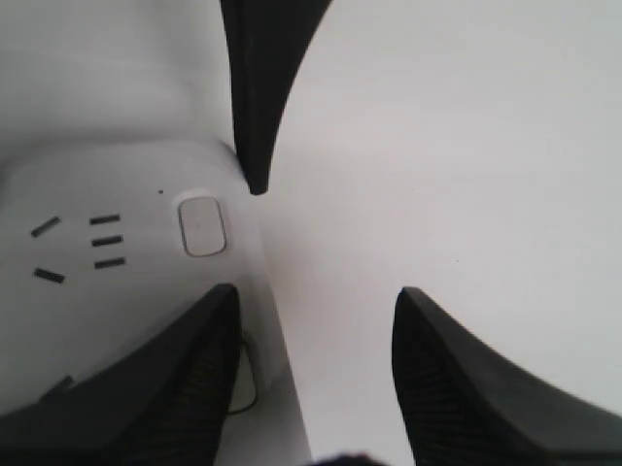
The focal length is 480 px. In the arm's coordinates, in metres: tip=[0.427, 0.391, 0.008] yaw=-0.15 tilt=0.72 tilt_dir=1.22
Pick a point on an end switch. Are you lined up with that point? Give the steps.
End switch: pixel (201, 225)
Going straight down, the gripper lands at: (293, 356)
Gap right in the image ≈ -0.031 m
Gap up in the image ≈ 0.032 m
Image right, in the arm's axes = (cos(yaw), sin(yaw)) = (cos(-0.15), sin(-0.15)) = (0.989, -0.149)
Image up, in the arm's axes = (-sin(yaw), cos(yaw)) = (0.149, 0.989)
Move = gap right × image right + gap up × image up = -0.031 × (0.989, -0.149) + 0.032 × (0.149, 0.989) = (-0.026, 0.036) m
Target = tip + move = (0.427, 0.391) + (-0.026, 0.036) = (0.401, 0.427) m
Distance to move = √((-0.026)² + 0.036²) = 0.044 m
Lined up (within 0.02 m)? 0.044 ≥ 0.02, so no
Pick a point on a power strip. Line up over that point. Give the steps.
Power strip: pixel (117, 184)
Going straight down, the gripper lands at: (293, 356)
Gap right in the image ≈ -0.054 m
Gap up in the image ≈ 0.040 m
Image right, in the arm's axes = (cos(yaw), sin(yaw)) = (cos(-0.15), sin(-0.15)) = (0.989, -0.149)
Image up, in the arm's axes = (-sin(yaw), cos(yaw)) = (0.149, 0.989)
Move = gap right × image right + gap up × image up = -0.054 × (0.989, -0.149) + 0.040 × (0.149, 0.989) = (-0.047, 0.048) m
Target = tip + move = (0.427, 0.391) + (-0.047, 0.048) = (0.380, 0.439) m
Distance to move = √((-0.047)² + 0.048²) = 0.067 m
Lined up before moving (within 0.02 m)? 0.067 ≥ 0.02, so no
